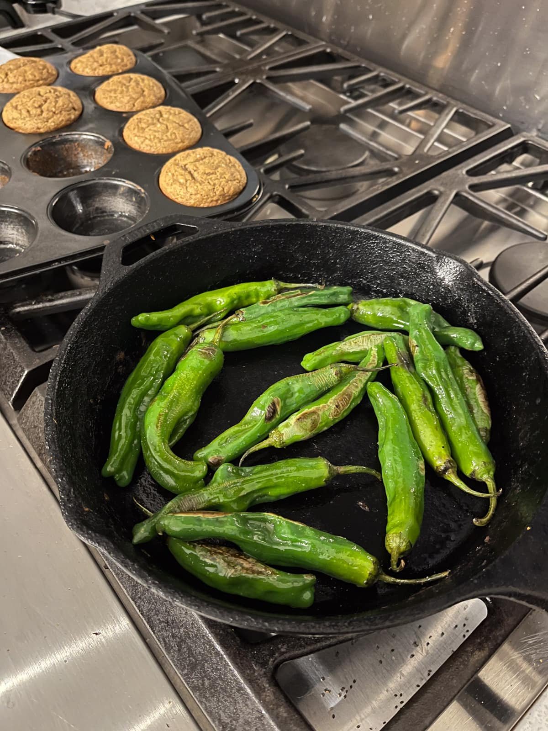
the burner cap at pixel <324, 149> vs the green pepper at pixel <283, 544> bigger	the green pepper
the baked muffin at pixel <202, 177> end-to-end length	61 mm
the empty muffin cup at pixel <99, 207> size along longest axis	72 mm
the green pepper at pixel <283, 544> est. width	21 mm
